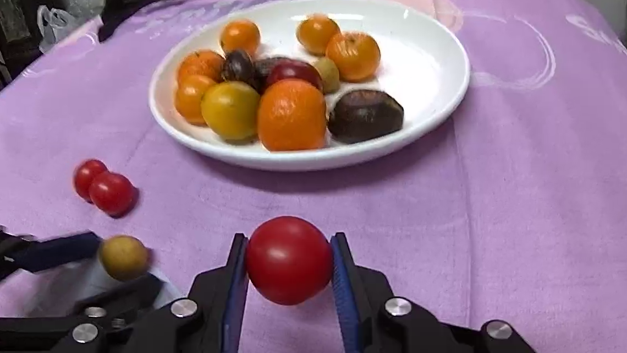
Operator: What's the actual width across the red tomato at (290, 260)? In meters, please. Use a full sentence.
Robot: The red tomato at (290, 260) measures 0.029 m across.
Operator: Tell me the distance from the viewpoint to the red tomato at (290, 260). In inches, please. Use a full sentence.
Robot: From the viewpoint of this photo, the red tomato at (290, 260) is 4.0 in away.
